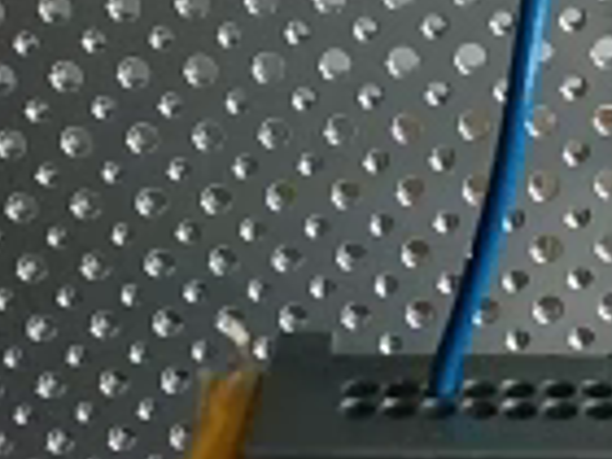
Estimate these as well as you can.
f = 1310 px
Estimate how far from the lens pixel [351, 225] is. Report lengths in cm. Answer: 40.3
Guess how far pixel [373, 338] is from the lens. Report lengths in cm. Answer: 41.4
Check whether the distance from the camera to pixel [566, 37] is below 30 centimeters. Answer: no
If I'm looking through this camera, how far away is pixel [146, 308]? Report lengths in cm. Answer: 42.1
